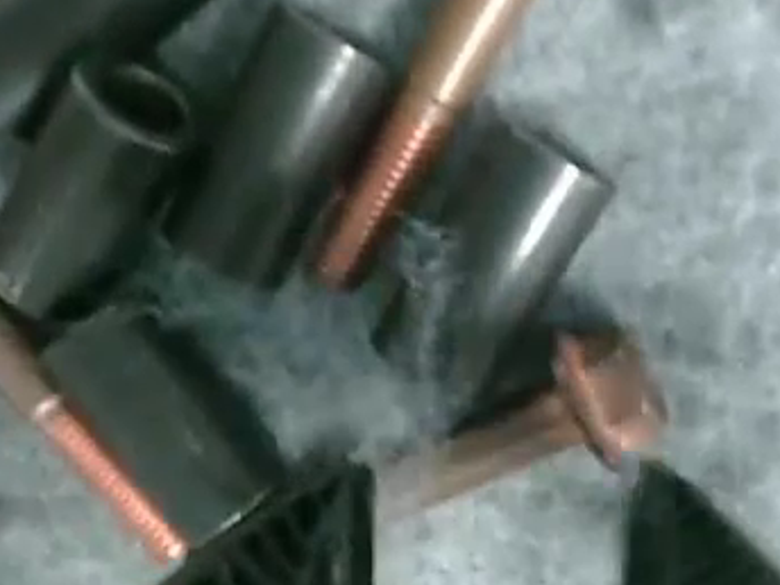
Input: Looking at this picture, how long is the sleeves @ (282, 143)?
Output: roughly 3.3 centimetres
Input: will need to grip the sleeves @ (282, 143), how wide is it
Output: roughly 1.6 centimetres
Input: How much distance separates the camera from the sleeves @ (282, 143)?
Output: roughly 12.6 centimetres
